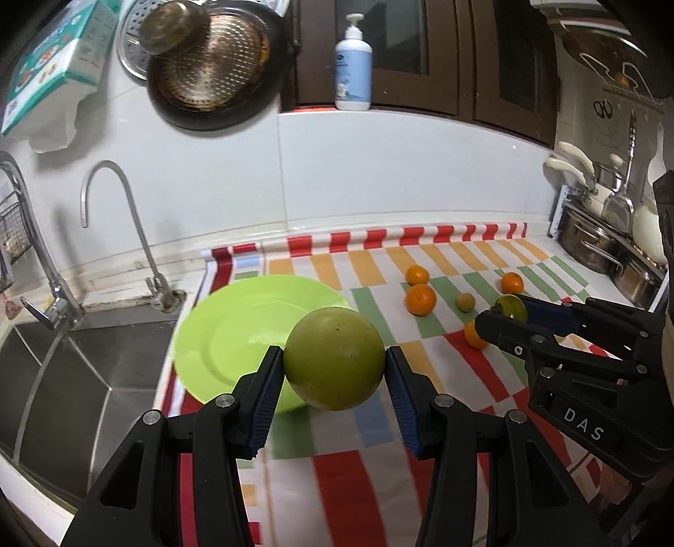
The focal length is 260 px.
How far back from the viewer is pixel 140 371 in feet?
0.860

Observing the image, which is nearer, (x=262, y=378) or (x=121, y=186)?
(x=262, y=378)

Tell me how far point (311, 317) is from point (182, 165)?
37.9 centimetres

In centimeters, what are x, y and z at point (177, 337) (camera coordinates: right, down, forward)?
(-18.8, 6.2, 26.6)

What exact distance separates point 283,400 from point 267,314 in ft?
0.439

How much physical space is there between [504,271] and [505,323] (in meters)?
0.367

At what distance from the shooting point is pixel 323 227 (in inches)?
17.70

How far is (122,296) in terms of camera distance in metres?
0.374

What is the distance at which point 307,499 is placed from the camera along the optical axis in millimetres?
153

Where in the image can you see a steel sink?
(63, 370)

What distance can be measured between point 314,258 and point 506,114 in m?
0.576

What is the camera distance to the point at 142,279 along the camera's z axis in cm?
40.3

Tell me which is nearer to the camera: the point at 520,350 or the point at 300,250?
the point at 520,350

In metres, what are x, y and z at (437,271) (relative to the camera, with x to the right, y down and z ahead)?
(0.172, -0.024, 0.407)

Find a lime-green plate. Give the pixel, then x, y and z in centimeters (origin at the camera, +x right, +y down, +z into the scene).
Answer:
(236, 333), at (-11.9, 5.7, 29.5)

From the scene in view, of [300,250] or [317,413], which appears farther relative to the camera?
[300,250]

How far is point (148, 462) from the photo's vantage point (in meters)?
0.042

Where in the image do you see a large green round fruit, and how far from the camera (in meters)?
(335,358), 0.097 meters

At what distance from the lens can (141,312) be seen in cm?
35.6

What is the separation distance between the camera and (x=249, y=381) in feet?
0.289
